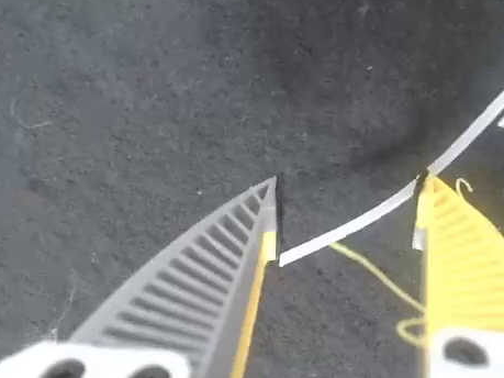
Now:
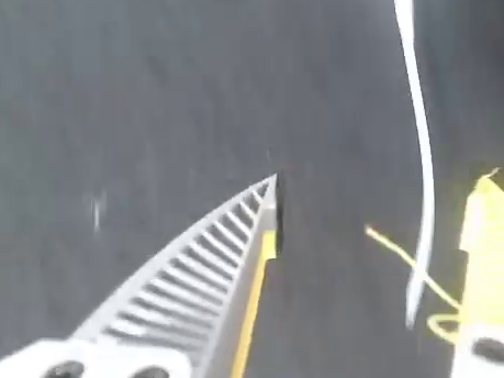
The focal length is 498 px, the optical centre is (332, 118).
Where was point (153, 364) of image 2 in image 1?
on the gripper
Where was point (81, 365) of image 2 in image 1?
on the gripper
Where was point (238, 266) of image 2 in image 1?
on the gripper
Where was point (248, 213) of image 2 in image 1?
on the gripper
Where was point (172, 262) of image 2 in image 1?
on the gripper
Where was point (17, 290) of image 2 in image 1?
out of view
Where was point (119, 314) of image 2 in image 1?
on the gripper
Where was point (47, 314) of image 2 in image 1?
out of view
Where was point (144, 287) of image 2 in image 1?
on the gripper
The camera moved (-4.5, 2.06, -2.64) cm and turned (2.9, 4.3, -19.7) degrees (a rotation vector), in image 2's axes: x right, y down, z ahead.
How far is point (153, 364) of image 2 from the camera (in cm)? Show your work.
In image 1: it moves with the camera, so can't triangulate
Depth ≈ 6.9 cm
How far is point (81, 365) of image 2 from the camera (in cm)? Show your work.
In image 1: it moves with the camera, so can't triangulate
Depth ≈ 6.8 cm
